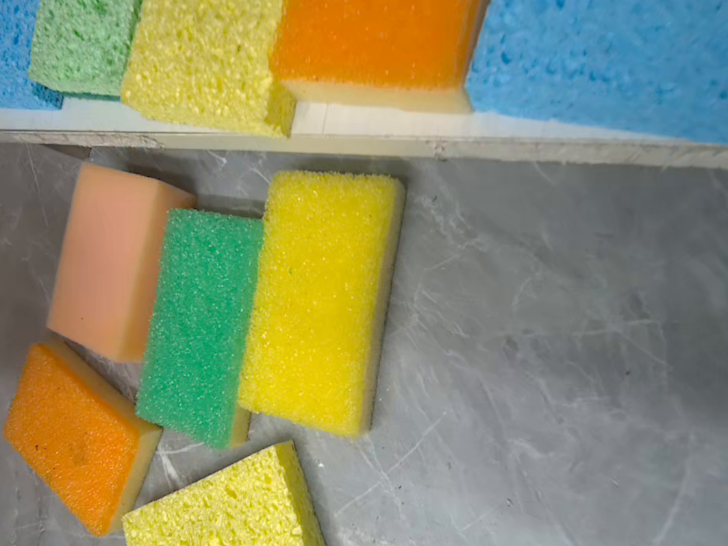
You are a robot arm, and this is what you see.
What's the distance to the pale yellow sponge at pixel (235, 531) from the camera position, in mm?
Looks like 240 millimetres.
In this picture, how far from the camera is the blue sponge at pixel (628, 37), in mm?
120 millimetres from the camera.
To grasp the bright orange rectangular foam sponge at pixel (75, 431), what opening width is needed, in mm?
About 75 millimetres across.
